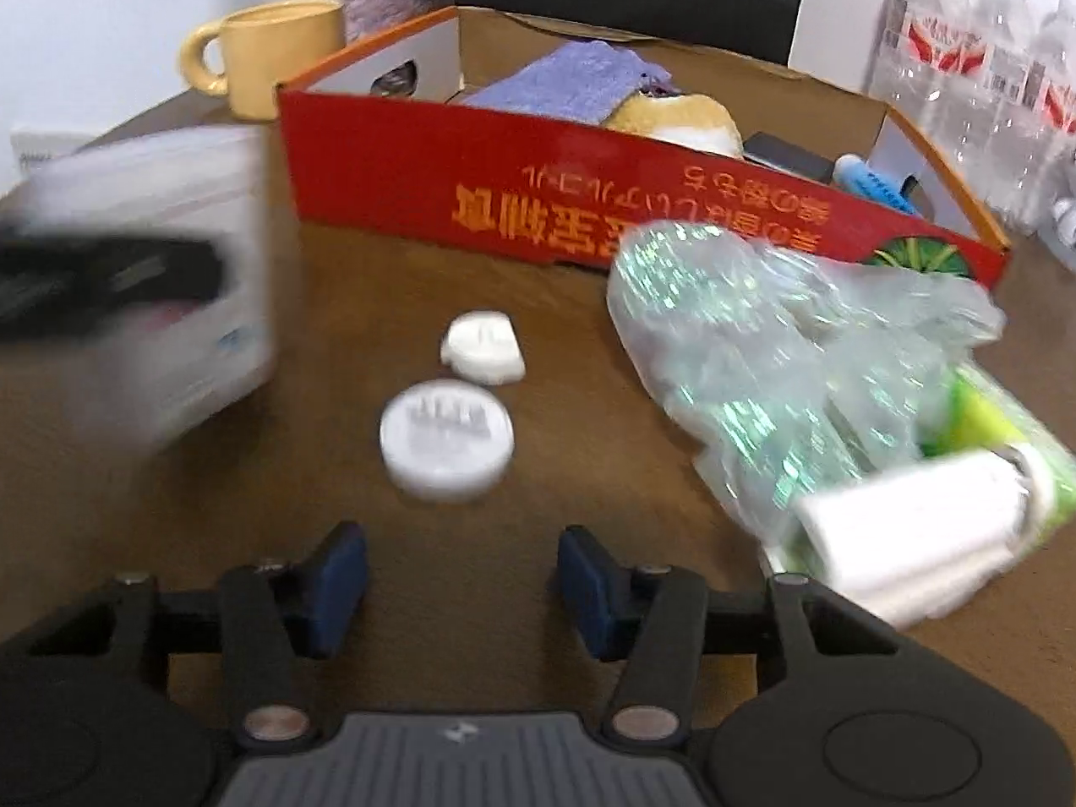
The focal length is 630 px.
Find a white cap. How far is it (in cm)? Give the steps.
Location: (446, 434)
Endpoints: (379, 440), (513, 440)
Span in the image = 513 - 379 = 134 px
Actual span ~ 4.0 cm
Distance from the camera = focal length * actual span / span in the image = 630 * 4.0 / 134 = 18.8 cm
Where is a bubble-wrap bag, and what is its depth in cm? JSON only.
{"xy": [808, 373], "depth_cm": 16.5}
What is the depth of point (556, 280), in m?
0.26
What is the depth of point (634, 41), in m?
0.37
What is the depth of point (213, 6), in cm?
60.6
